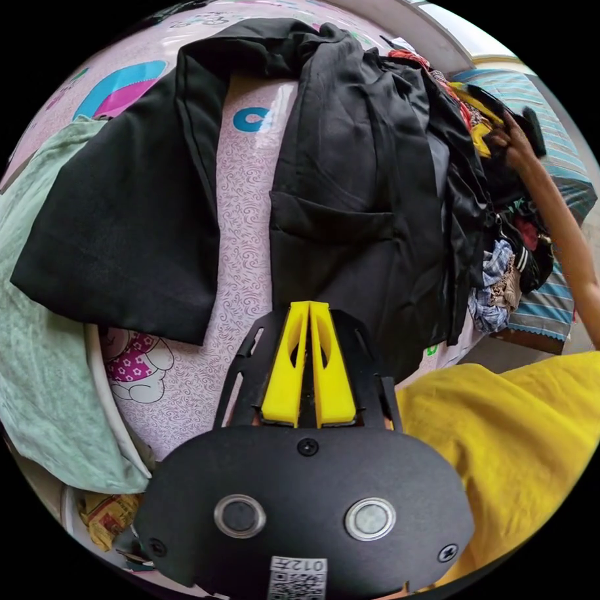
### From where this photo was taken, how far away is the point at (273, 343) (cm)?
8.9

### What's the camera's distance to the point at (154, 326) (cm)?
12.2

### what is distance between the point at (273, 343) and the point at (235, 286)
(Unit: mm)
85

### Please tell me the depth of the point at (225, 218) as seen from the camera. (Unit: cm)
14.6

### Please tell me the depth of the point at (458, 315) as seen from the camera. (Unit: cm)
37.2

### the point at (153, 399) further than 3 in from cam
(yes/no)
Yes

